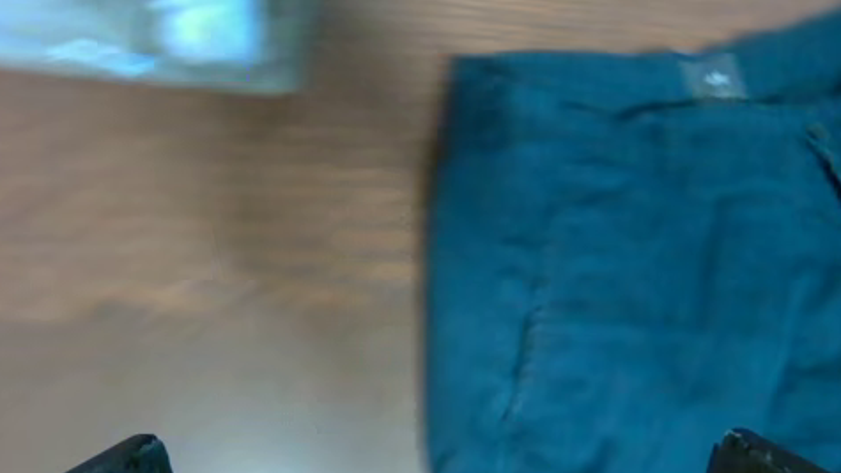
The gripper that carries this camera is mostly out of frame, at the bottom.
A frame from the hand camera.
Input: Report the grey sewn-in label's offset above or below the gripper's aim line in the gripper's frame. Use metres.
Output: Up 0.016 metres
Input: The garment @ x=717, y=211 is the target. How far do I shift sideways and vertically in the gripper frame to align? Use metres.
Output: Right 0.163 metres / down 0.051 metres
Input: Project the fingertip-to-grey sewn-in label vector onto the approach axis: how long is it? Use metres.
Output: 0.296 metres
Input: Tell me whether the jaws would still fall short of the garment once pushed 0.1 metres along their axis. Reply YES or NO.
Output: YES
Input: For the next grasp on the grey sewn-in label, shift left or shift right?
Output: Right
